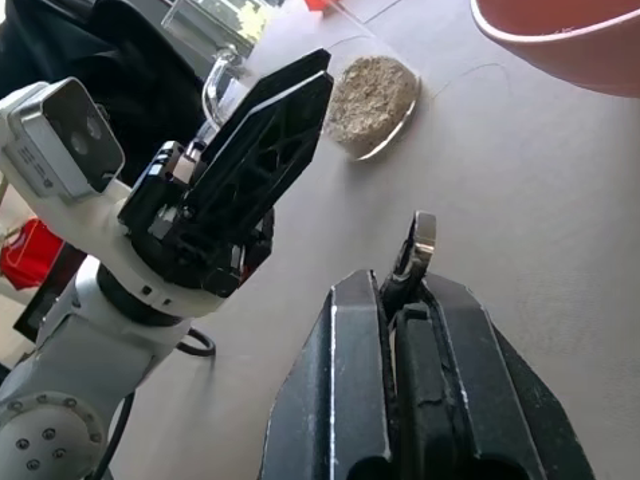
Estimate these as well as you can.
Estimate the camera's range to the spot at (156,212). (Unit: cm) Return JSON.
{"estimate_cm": 22.8}
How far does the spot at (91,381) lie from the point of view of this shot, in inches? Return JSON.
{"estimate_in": 10.2}
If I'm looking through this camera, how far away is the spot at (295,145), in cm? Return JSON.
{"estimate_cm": 22.4}
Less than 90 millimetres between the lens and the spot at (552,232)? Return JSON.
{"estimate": false}
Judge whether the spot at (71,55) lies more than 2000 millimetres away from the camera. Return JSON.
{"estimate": false}
